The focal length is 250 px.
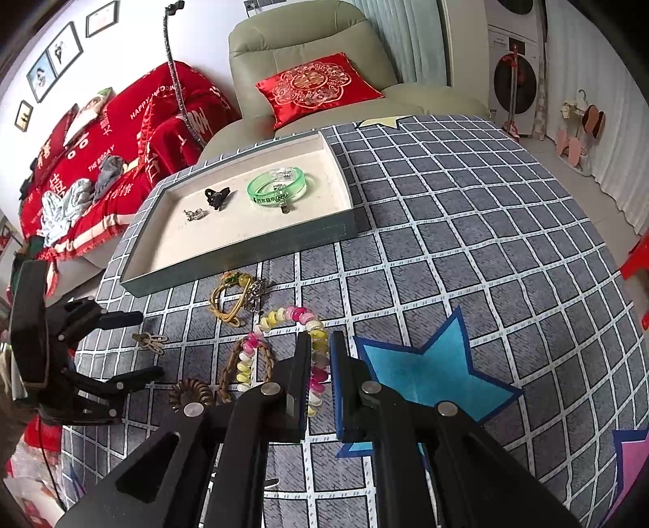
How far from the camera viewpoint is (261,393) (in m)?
0.073

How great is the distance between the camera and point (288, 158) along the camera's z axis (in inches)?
14.22

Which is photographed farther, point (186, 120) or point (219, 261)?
point (186, 120)

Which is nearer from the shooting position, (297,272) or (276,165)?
(297,272)

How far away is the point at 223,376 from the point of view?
177mm

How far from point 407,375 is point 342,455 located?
0.231 feet

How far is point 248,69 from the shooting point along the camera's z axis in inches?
33.35

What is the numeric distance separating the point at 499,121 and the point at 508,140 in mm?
1487

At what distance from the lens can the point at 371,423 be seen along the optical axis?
0.065 meters

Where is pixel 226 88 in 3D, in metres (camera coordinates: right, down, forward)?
(-0.582, -1.203, 1.178)

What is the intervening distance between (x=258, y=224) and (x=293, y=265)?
0.080 m

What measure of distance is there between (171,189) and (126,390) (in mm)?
343

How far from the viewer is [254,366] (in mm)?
183

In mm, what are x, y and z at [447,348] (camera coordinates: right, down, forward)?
(93, 51, 158)

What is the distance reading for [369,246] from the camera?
22.7cm

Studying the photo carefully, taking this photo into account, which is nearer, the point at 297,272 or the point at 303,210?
the point at 297,272

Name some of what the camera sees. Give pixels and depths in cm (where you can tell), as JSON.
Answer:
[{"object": "green bangle", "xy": [278, 187]}, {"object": "beaded bracelet", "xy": [283, 349]}, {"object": "tray", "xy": [239, 260], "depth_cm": 24.0}]

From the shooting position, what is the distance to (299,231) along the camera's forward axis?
220mm
